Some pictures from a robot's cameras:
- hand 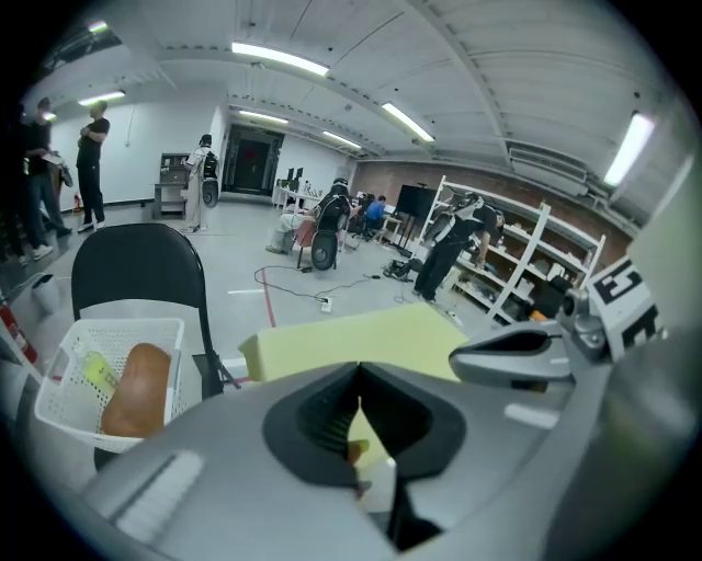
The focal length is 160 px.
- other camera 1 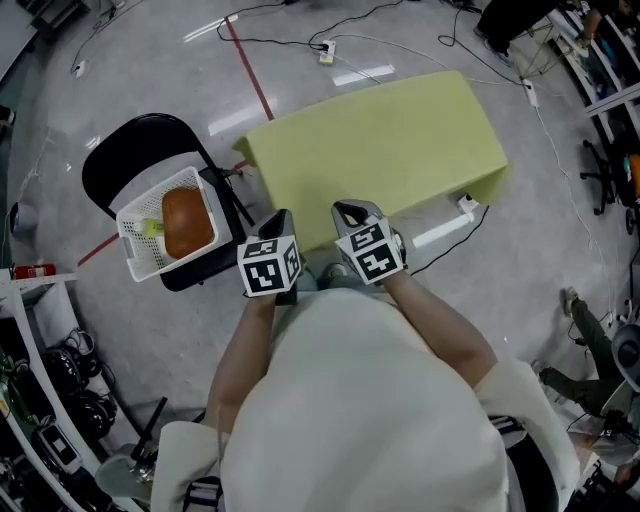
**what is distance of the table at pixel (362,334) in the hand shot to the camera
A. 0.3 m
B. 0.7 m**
B

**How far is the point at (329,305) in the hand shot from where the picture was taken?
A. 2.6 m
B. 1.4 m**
B

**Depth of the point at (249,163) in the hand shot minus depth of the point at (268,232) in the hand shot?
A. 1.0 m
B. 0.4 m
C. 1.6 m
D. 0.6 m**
C

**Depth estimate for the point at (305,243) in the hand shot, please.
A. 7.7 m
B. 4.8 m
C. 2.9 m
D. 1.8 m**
D

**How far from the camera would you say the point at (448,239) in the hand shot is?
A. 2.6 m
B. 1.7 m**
B

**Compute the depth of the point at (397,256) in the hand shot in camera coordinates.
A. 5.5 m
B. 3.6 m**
B

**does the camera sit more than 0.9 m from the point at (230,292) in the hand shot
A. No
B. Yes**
B

